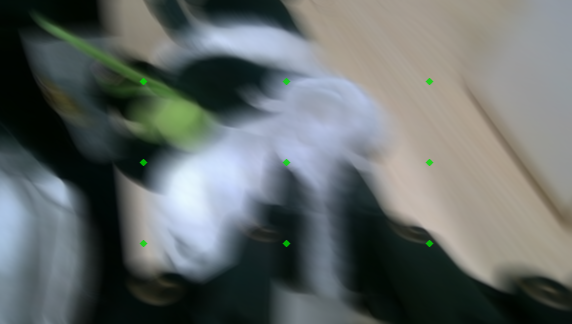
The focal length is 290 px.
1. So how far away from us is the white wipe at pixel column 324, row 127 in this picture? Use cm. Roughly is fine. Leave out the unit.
10
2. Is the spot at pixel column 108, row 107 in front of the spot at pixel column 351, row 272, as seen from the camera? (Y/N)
N
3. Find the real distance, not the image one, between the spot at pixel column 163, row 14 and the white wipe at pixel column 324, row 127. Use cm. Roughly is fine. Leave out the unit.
14
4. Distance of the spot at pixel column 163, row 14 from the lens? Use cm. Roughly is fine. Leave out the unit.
17
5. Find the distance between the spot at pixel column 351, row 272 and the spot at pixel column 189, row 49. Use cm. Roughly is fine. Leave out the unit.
15
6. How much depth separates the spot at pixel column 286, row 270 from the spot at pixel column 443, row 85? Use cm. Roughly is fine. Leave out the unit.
22
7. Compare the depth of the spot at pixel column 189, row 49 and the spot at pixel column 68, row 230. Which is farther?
spot at pixel column 68, row 230
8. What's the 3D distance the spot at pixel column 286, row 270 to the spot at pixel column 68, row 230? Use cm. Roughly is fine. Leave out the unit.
32
